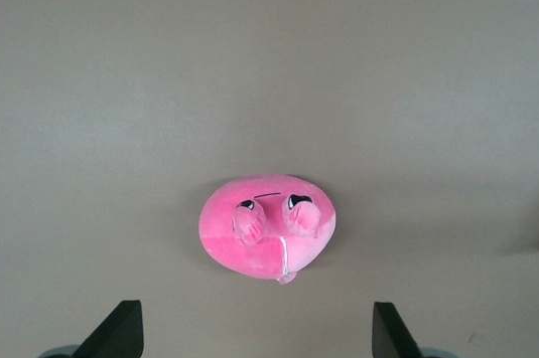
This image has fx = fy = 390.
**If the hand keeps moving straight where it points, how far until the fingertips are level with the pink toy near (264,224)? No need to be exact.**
Around 28 cm forward.

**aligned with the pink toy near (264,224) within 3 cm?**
yes

